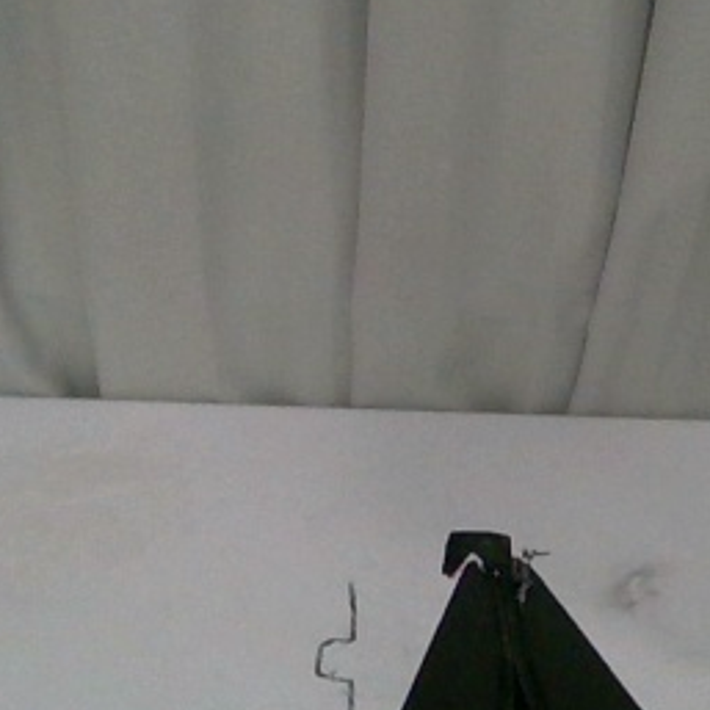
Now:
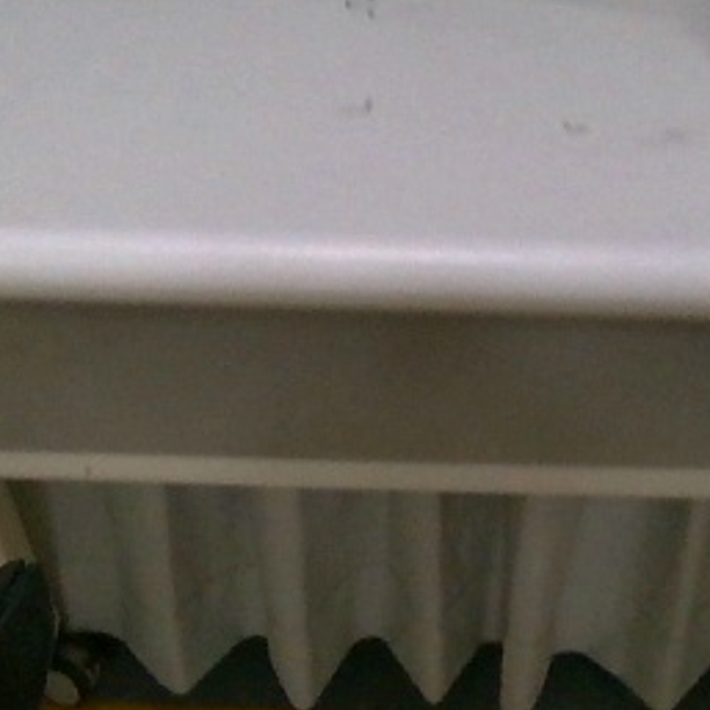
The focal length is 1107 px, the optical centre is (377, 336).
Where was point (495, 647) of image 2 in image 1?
hidden
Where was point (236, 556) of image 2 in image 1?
hidden
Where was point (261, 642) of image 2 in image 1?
hidden
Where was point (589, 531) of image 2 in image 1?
hidden
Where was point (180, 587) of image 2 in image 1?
hidden
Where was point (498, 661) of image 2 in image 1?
hidden
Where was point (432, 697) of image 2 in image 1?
out of view
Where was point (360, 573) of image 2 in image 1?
hidden
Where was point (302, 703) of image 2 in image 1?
out of view
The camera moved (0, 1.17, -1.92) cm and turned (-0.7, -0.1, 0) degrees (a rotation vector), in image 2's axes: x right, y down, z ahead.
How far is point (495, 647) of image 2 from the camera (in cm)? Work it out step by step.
Same point in image 1: hidden, so can't triangulate
Depth: about 97.1 cm
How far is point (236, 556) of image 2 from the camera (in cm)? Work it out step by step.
Same point in image 1: hidden, so can't triangulate
Depth: about 94.7 cm
